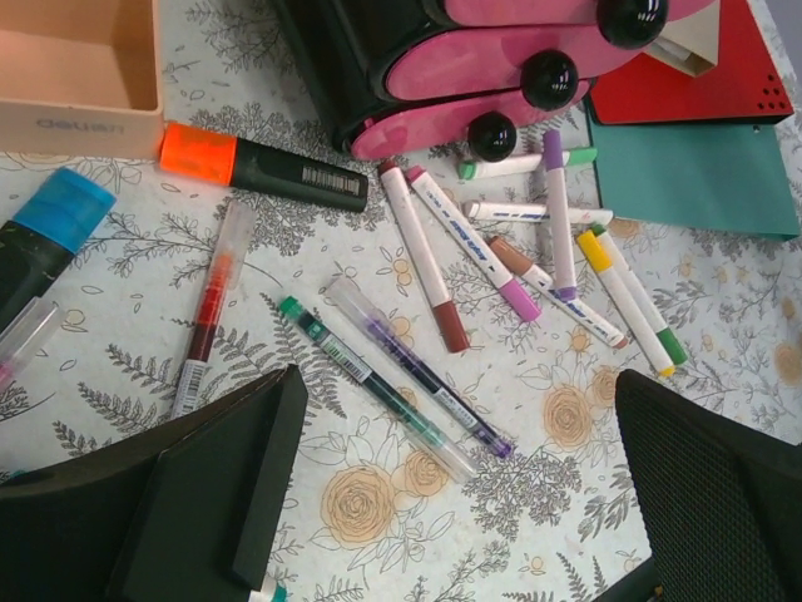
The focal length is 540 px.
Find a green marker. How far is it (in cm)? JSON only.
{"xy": [632, 282], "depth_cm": 39.7}
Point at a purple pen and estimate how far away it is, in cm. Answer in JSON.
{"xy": [356, 306], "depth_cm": 29.4}
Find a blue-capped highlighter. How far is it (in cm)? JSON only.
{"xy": [34, 245], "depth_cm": 22.4}
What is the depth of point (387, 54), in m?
0.231
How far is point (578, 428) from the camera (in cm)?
35.6
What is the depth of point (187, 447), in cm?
8.8
